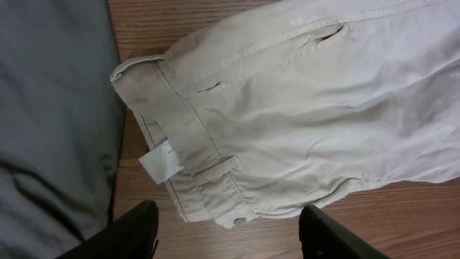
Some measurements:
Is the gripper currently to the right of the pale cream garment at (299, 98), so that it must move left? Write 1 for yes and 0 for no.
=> 0
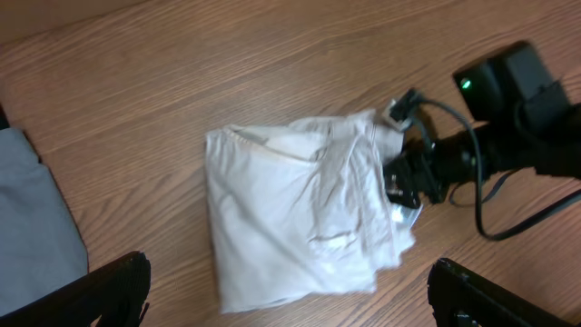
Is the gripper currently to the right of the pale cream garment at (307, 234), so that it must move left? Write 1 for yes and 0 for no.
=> 0
